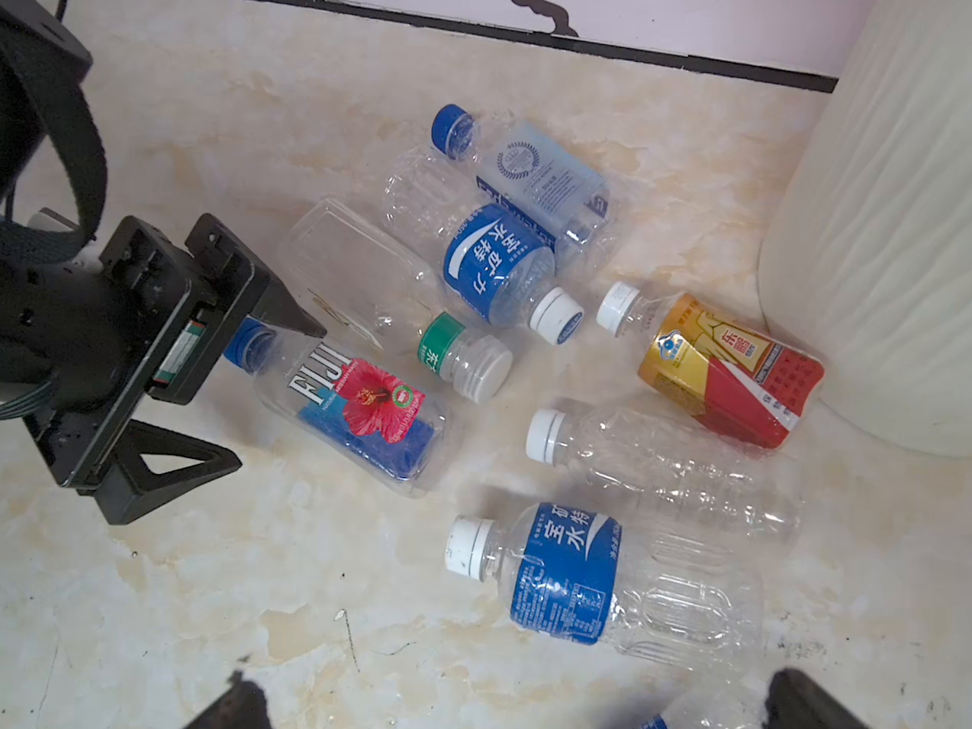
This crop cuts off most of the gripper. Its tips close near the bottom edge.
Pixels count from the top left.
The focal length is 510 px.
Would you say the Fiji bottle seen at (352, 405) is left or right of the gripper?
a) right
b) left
b
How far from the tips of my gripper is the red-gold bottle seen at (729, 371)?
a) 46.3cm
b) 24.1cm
b
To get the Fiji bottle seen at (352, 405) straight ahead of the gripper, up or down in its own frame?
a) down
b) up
a
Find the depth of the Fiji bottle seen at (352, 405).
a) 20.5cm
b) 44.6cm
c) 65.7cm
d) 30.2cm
d
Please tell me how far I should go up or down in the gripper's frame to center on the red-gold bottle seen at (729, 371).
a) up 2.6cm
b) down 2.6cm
b
